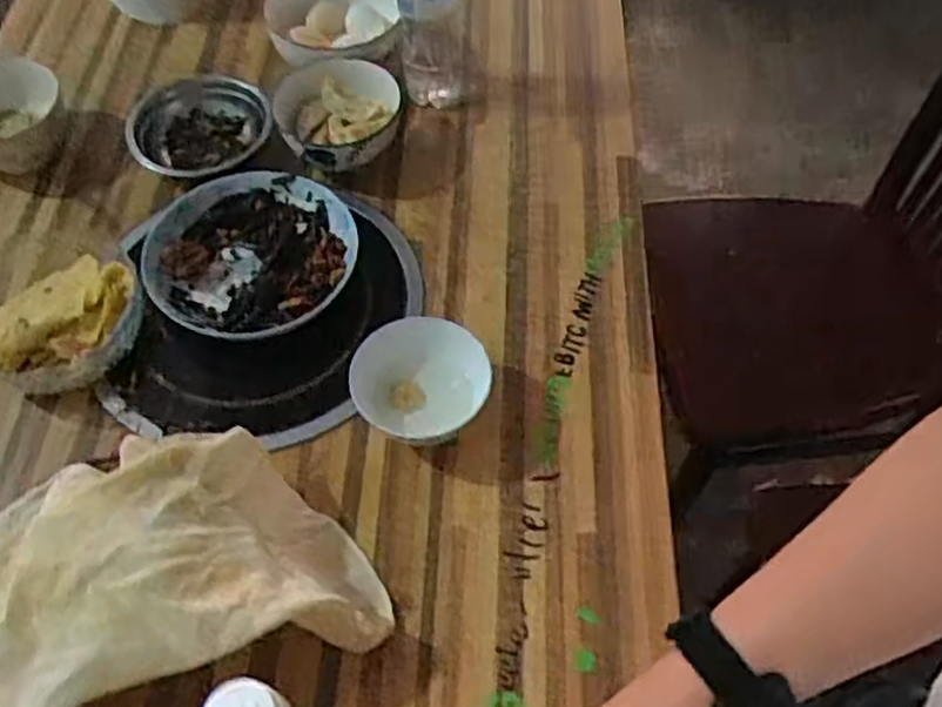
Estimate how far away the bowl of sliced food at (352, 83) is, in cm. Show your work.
Endpoints: (271, 108), (401, 108)
Actual size: about 13.5 cm
Apparent size = 401 - 271 = 130 px
Focal length: about 870 px
Distance = focal length * actual size / apparent size = 870 * 13.5 / 130 = 90.3 cm
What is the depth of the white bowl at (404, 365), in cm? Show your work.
Endpoints: (348, 380), (492, 380)
Actual size: about 12.3 cm
Apparent size = 492 - 348 = 144 px
Distance = focal length * actual size / apparent size = 870 * 12.3 / 144 = 74.3 cm
